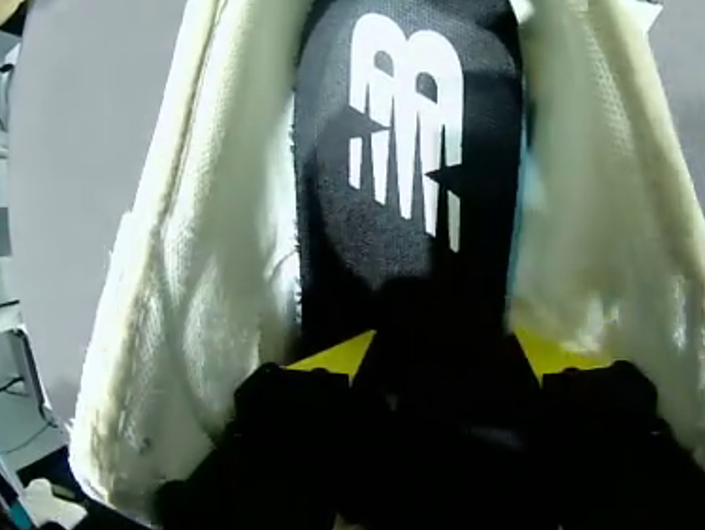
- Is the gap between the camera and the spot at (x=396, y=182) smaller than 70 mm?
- Nope
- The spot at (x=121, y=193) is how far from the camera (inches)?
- It's roughly 7.1 in from the lens.
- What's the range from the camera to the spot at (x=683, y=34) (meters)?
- About 0.087 m.
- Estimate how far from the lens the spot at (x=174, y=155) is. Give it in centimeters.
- Approximately 5.6 cm.
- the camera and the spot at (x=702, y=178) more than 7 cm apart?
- Yep
